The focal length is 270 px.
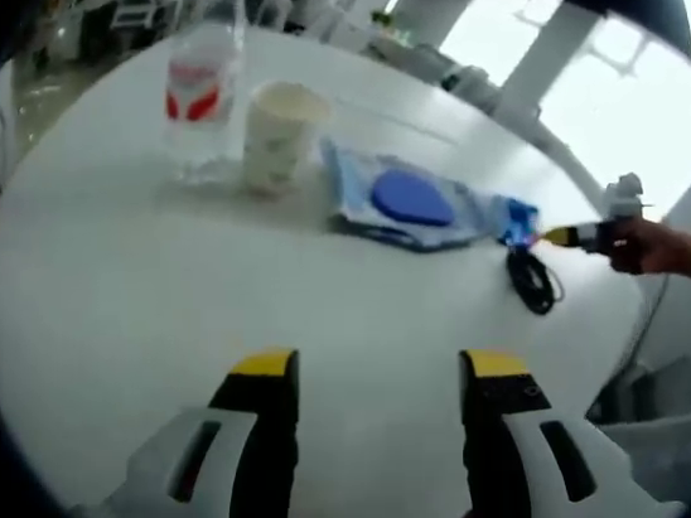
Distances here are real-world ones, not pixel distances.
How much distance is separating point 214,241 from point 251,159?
0.226ft

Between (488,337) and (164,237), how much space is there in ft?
0.93

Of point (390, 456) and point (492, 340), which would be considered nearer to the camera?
point (390, 456)

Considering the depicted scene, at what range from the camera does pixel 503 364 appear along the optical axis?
0.09 meters

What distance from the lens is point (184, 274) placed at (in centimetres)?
15.6

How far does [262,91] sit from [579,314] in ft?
1.74

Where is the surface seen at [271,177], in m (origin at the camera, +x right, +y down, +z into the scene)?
(-0.060, -0.065, 0.203)

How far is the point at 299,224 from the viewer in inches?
8.54

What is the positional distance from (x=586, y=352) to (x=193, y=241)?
50.6 centimetres

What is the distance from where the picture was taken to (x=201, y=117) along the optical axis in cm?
14.6

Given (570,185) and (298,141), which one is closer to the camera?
(298,141)

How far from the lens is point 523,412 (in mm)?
57

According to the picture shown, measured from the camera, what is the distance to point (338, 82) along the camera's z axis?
18.73 inches

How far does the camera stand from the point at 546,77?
1.66 meters

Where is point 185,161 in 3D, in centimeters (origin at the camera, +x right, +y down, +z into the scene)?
(-15.2, -8.6, 20.6)

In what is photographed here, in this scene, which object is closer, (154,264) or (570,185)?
(154,264)

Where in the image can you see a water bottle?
(203, 97)

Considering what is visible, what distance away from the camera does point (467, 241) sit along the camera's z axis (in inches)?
11.58
